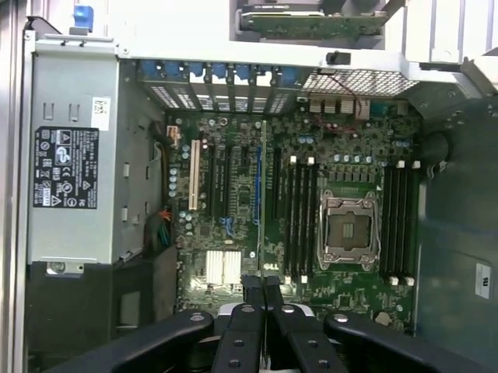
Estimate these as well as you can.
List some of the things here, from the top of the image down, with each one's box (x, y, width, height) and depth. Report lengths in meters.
1. blue plastic clip: [73, 5, 21, 28]; 0.241 m
2. open metal computer case: [9, 30, 489, 337]; 0.353 m
3. blue plastic clip: [140, 60, 18, 16]; 0.266 m
4. blue plastic clip: [164, 61, 17, 16]; 0.267 m
5. blue plastic clip: [189, 62, 15, 15]; 0.266 m
6. blue plastic clip: [212, 63, 15, 15]; 0.266 m
7. blue plastic clip: [236, 64, 15, 17]; 0.266 m
8. blue plastic clip: [281, 67, 16, 19]; 0.267 m
9. silver CPU socket: [317, 190, 62, 80]; 0.390 m

